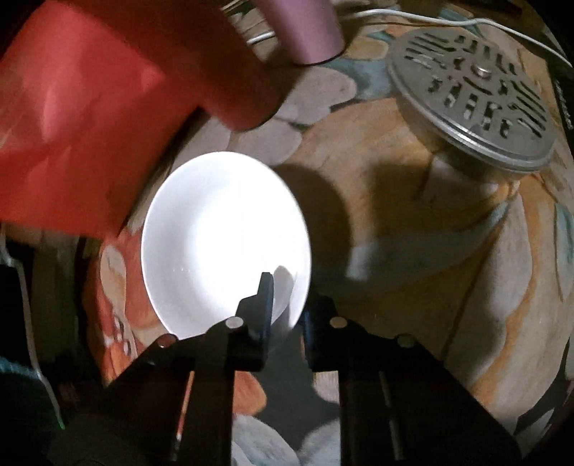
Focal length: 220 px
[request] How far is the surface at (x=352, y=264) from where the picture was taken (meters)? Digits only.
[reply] 0.122
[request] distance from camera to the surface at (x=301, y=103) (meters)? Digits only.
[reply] 0.159
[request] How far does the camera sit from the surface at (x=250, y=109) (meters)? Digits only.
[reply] 0.157
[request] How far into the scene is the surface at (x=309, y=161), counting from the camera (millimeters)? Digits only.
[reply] 146
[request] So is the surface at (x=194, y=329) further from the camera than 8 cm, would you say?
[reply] yes
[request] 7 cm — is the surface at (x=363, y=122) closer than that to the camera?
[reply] no
